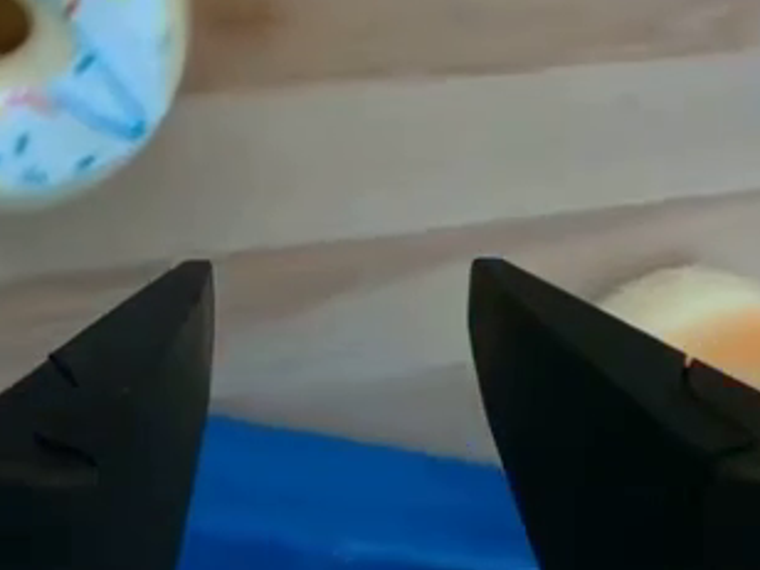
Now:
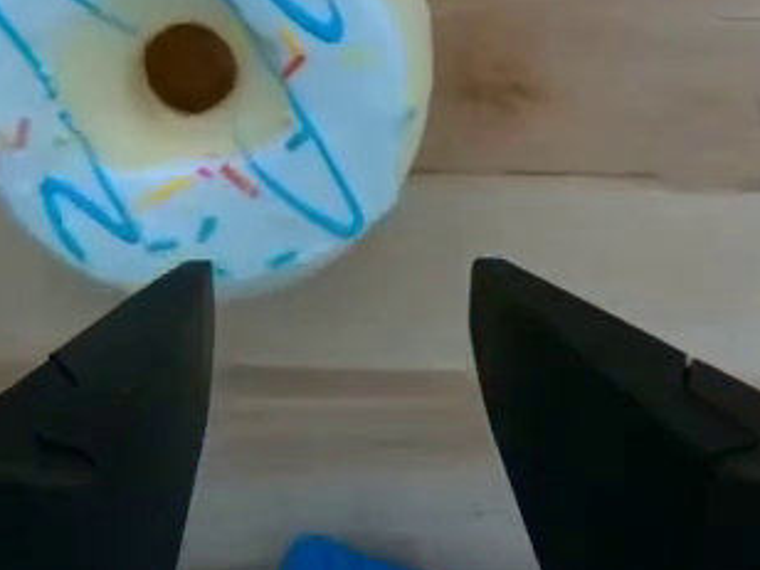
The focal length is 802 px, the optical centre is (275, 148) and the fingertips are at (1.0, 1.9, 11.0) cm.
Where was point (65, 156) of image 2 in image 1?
out of view
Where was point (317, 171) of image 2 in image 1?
[102, 89]
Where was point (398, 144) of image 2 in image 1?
[163, 61]
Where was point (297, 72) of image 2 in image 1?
[74, 12]
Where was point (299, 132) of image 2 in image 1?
[83, 59]
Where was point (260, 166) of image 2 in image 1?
[57, 90]
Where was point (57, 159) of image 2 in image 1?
out of view
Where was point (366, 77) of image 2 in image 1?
[128, 11]
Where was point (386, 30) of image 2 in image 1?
out of view
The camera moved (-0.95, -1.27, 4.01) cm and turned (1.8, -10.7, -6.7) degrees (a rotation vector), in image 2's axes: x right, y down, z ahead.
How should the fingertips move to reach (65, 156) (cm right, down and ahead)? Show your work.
In image 1: out of view, so can't triangulate
Depth ≈ 12.6 cm
Right of the camera = (x - centre x) × depth / focal length = (65 - 275) × 12.6 / 802 = -3.3 cm
Down from the camera = (y - centre y) × depth / focal length = (156 - 148) × 12.6 / 802 = 0.1 cm
From the fingertips = (right, down, depth) - fingertips = (-3.3, 0.1, 12.6) - (1.0, 1.9, 11.0) = (-4.3, -1.8, 1.6) cm
Would the fingertips close on that exact spot? no
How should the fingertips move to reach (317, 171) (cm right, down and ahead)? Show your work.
In image 1: (102, 89)
Lens distortion: small
With the camera's turn undone = (102, 89) rotated by (-1.8, 10.7, 6.7) degrees = (261, 105)
Parallax in y = 105 - 171 = -66 px
Pixels from centre = 105 - 148 = -43 px
Depth = (focal length × move down - pixels from centre × move ahead) / parallax = (802 × (-1.27) - (-43) × 4.01) / (-66) = (-1018.54 - (-172.43)) / (-66) = -846.11 / (-66) = 12.8 cm
Right of the camera = (x - centre x) × depth / focal length = (317 - 275) × 12.8 / 802 = 0.7 cm
Down from the camera = (y - centre y) × depth / focal length = (171 - 148) × 12.8 / 802 = 0.4 cm
From the fingertips = (right, down, depth) - fingertips = (0.7, 0.4, 12.8) - (1.0, 1.9, 11.0) = (-0.3, -1.5, 1.8) cm
Would the fingertips close on that exact spot? no
